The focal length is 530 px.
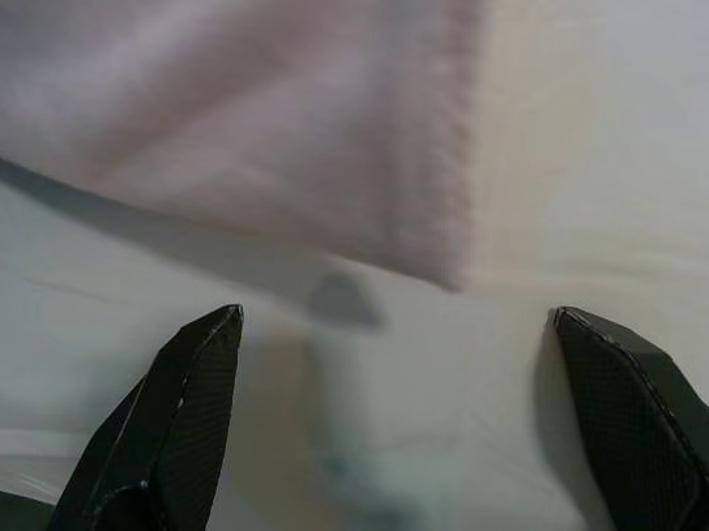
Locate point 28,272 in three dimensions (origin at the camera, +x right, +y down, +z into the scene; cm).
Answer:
(-9.4, 0.2, 14.8)

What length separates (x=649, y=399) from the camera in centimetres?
7.7

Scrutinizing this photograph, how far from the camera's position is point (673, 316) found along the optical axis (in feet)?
0.359

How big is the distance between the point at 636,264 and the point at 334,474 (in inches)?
3.23

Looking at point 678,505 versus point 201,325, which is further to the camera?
point 201,325

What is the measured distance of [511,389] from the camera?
112 millimetres

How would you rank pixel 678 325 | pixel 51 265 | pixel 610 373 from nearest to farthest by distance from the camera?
pixel 610 373, pixel 678 325, pixel 51 265

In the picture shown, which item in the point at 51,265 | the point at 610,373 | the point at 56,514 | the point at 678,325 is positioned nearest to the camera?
the point at 56,514

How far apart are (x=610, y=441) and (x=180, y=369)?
74mm

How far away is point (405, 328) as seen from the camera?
0.119m

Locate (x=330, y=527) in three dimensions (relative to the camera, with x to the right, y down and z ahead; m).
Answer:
(-0.005, 0.056, 0.111)

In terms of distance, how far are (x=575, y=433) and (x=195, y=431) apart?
7.6cm

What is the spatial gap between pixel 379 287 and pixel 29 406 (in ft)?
0.327

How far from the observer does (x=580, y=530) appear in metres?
0.101

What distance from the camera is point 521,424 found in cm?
10.9

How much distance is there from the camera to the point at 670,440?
7.2cm

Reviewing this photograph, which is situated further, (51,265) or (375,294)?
(51,265)

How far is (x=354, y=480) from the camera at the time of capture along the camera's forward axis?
0.369 ft

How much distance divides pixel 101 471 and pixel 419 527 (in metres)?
0.067

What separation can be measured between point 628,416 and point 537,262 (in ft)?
0.138

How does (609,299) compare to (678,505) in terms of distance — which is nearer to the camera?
(678,505)

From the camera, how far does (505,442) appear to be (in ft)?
0.357

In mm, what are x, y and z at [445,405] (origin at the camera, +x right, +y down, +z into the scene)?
(21, 30, 113)
